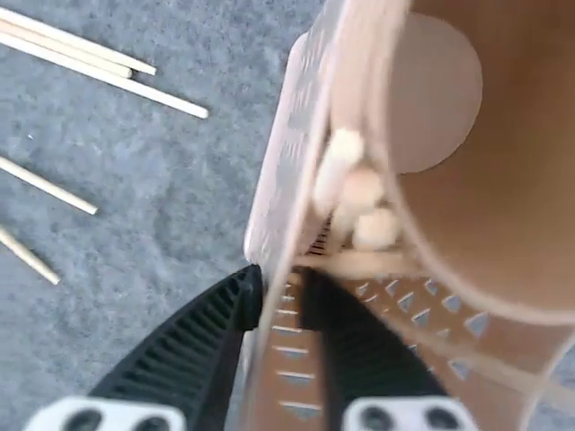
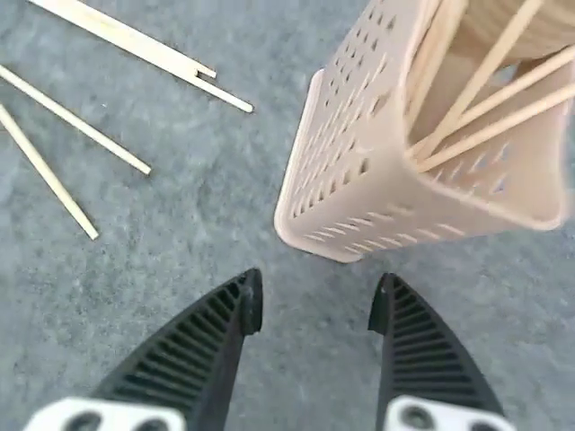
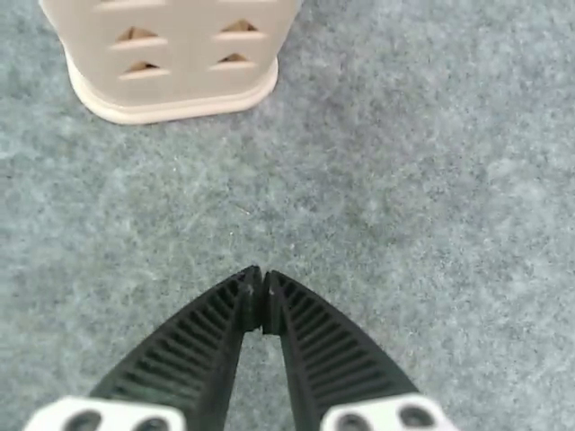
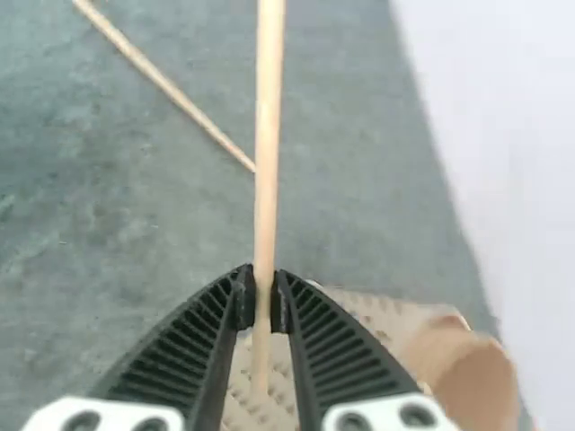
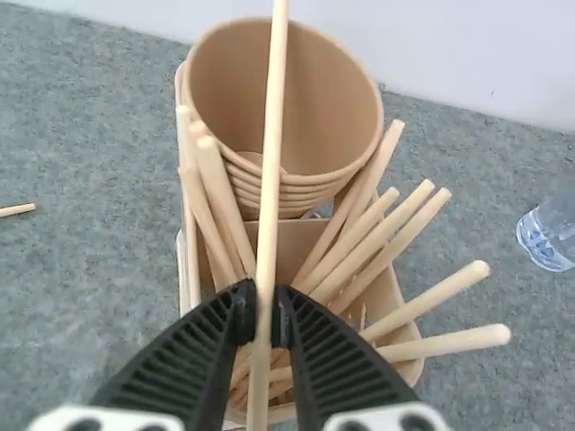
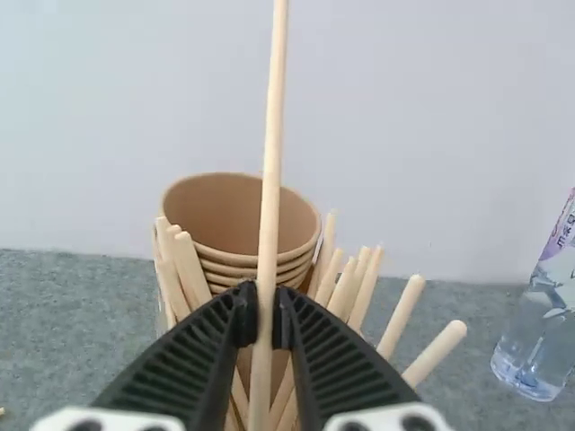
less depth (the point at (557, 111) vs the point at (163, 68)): point at (163, 68)
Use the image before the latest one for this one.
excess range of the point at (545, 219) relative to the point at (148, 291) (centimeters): 9
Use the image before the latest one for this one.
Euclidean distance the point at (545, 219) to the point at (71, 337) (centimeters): 38
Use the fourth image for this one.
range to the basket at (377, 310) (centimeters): 25
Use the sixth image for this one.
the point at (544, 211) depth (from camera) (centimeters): 54
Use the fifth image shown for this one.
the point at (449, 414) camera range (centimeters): 28
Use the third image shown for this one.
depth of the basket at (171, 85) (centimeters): 13
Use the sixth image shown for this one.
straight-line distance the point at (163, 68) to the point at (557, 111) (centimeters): 45
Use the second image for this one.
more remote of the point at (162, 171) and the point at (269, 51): point at (269, 51)
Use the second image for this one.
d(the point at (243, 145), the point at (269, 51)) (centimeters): 8
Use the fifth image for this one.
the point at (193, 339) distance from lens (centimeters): 10
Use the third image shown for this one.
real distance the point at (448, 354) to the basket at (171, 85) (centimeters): 14
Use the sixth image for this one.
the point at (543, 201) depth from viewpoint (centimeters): 53
